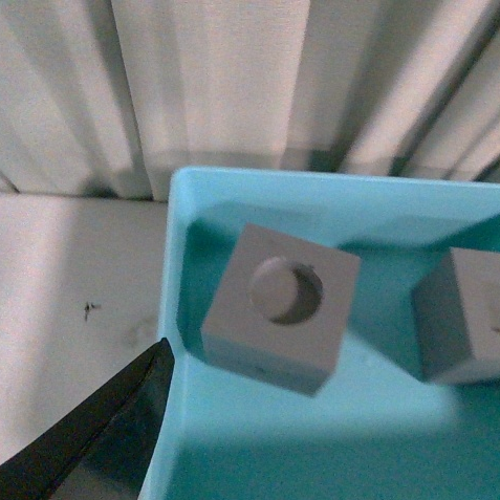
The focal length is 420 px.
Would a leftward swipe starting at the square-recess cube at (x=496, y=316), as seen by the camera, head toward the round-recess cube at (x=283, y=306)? Yes
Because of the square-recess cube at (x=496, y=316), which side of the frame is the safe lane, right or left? Left
